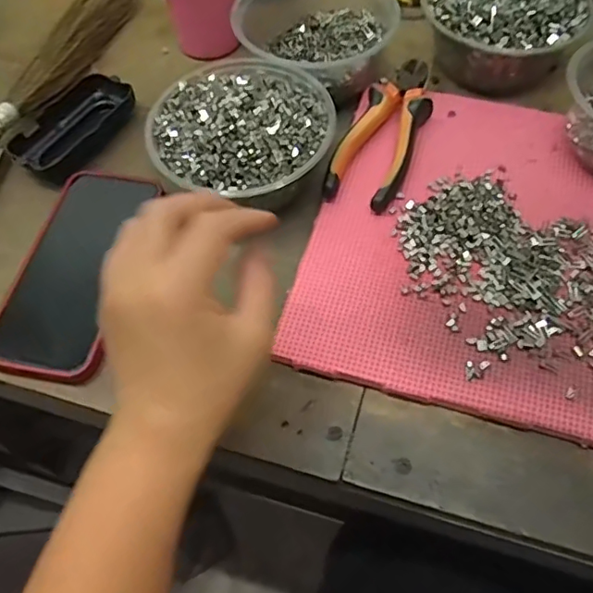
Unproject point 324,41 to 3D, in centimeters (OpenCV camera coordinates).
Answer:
(2.5, -22.9, 50.2)

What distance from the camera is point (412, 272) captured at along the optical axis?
388 millimetres

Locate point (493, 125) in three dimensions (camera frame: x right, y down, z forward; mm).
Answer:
(159, -138, 448)

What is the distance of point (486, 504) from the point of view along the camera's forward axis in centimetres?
32.7

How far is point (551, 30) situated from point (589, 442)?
12.69 inches

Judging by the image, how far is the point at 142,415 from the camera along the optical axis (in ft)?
0.847

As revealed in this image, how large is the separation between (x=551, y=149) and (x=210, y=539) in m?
0.831

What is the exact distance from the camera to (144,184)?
449 millimetres

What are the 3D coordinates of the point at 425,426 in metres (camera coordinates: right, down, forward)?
(0.081, 0.082, 0.353)

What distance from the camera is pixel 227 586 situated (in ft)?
3.096

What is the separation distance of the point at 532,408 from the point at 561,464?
0.037m

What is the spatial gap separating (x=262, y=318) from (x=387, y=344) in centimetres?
11.2

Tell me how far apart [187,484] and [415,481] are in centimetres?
14.2

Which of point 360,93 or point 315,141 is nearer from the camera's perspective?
point 315,141

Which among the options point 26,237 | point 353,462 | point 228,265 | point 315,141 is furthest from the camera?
point 26,237

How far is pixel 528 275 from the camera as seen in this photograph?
1.235 ft

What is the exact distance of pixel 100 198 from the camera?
17.50 inches

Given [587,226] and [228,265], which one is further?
[587,226]

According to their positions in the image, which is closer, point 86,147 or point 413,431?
point 413,431

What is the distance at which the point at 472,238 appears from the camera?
392 mm

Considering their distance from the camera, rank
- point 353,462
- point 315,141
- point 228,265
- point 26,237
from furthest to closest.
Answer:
1. point 26,237
2. point 315,141
3. point 353,462
4. point 228,265

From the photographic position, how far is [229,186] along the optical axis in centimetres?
39.3

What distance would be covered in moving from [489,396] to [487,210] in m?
0.136
